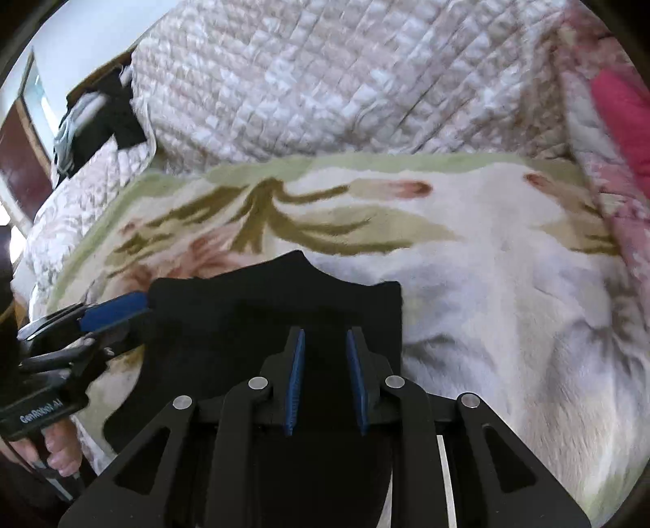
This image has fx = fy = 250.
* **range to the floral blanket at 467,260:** 0.186 m
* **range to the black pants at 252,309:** 0.186 m
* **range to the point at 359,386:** 0.079 m
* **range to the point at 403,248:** 0.207 m
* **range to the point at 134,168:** 0.429 m
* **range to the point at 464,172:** 0.268 m
